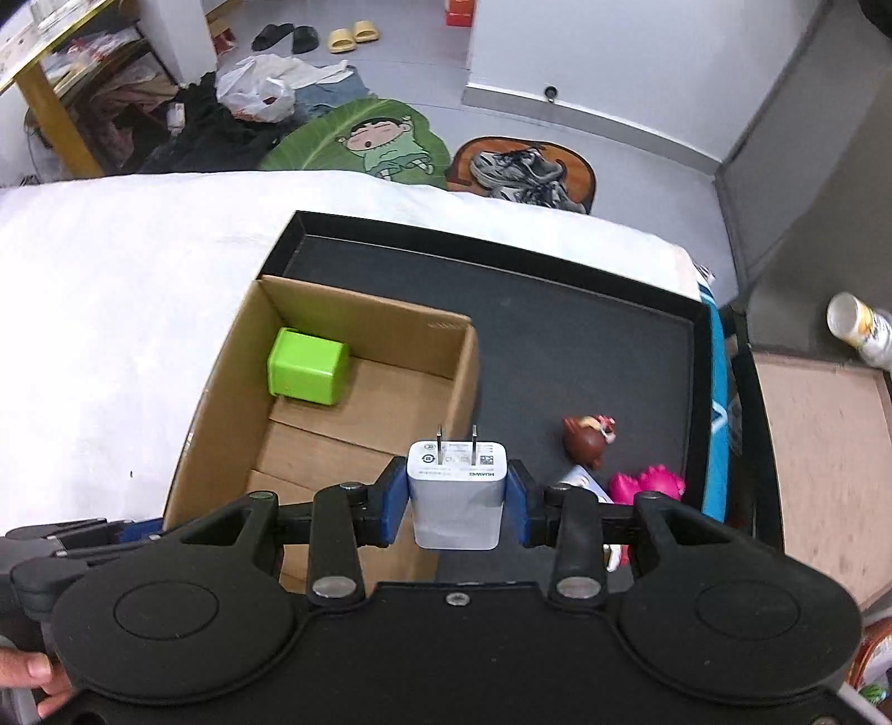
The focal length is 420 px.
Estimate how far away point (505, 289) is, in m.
0.37
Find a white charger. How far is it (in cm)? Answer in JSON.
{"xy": [456, 502], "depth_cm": 13.0}
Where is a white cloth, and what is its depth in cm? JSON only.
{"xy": [111, 312], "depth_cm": 34.4}
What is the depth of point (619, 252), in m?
0.40
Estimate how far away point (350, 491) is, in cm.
10.1
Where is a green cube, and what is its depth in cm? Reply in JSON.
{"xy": [308, 365], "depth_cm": 27.9}
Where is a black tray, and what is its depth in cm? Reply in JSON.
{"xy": [585, 334], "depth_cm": 35.9}
